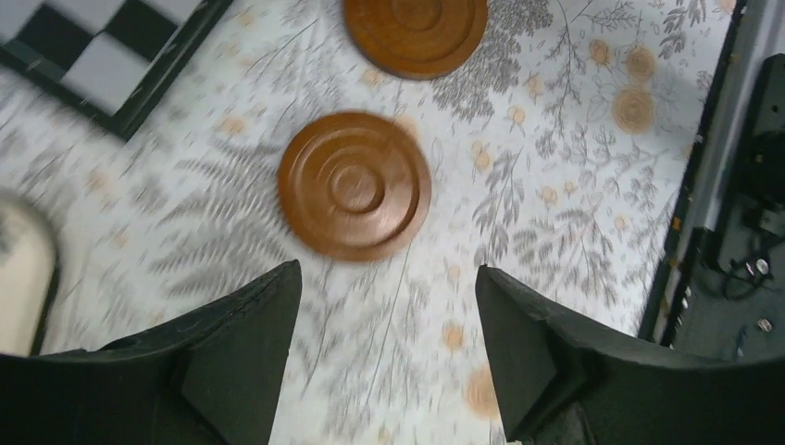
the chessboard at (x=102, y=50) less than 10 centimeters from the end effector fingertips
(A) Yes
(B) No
B
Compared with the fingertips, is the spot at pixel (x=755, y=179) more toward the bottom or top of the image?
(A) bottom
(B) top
B
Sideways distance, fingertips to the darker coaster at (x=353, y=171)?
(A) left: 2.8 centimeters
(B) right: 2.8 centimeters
A
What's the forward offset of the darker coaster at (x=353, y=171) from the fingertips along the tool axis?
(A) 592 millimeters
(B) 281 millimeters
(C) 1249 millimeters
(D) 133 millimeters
D
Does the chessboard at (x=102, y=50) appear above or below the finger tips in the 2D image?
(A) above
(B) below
A
